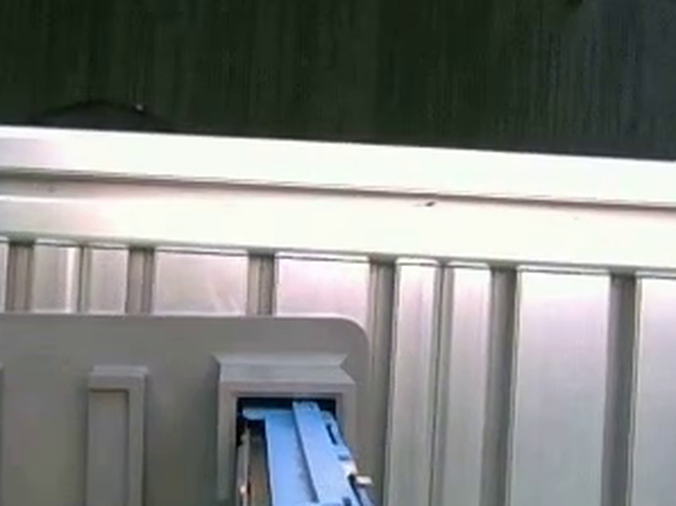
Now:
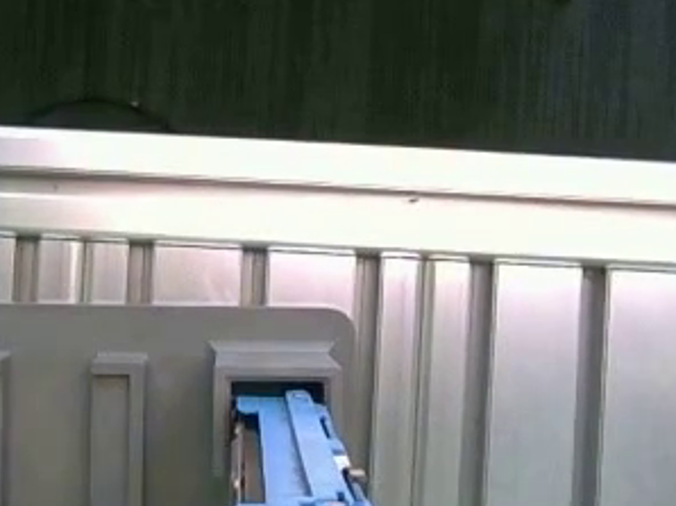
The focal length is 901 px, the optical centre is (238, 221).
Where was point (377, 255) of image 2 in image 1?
[392, 261]
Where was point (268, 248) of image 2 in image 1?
[277, 254]
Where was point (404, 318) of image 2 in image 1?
[421, 329]
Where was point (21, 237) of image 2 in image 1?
[15, 242]
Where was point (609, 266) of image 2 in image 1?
[638, 273]
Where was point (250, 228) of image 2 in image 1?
[257, 233]
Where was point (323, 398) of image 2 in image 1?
[334, 413]
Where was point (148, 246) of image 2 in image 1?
[149, 252]
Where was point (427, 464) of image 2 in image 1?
[446, 484]
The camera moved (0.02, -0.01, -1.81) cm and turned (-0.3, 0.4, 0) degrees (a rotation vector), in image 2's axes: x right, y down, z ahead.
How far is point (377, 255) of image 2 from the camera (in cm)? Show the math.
Match in image 1: (392, 261)
Lens distortion: small
With the camera's turn undone = (392, 261) rotated by (0.3, -0.4, 0) degrees = (386, 256)
Disparity in x = 386 - 377 = 9 px, too small to triangulate
Depth ~ 31.4 cm
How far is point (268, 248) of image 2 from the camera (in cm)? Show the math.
Match in image 1: (277, 254)
Lens distortion: small
With the camera's turn undone = (277, 254) rotated by (0.3, -0.4, 0) degrees = (271, 249)
Disparity in x = 271 - 268 = 3 px, too small to triangulate
Depth ~ 31.3 cm
